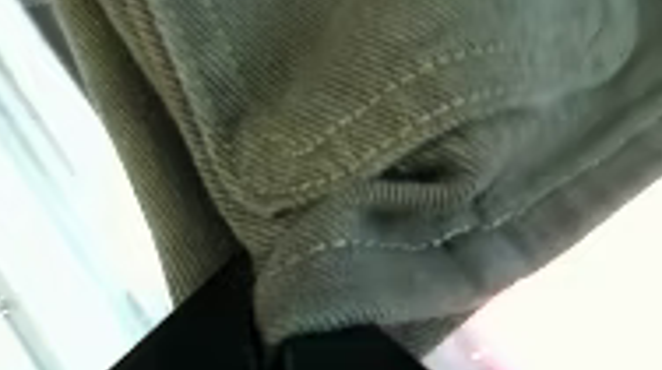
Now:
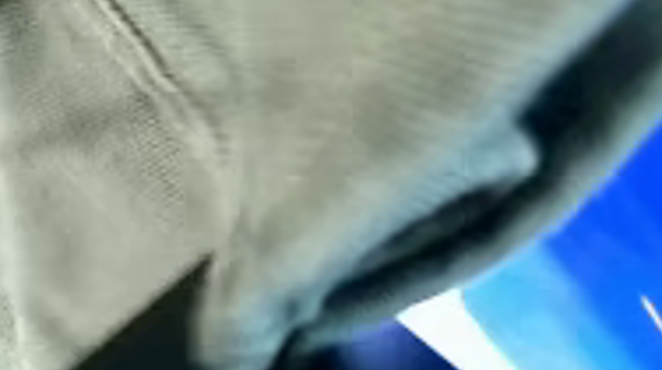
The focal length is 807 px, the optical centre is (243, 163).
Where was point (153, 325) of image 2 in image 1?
on the gripper
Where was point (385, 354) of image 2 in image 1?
on the gripper
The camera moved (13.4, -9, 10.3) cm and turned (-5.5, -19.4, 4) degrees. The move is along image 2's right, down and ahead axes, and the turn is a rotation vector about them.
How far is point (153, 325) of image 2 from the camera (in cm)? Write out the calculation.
Match in image 1: it moves with the camera, so can't triangulate
Depth ≈ 12.6 cm
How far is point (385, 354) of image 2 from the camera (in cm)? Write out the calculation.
Match in image 1: it moves with the camera, so can't triangulate
Depth ≈ 11.6 cm
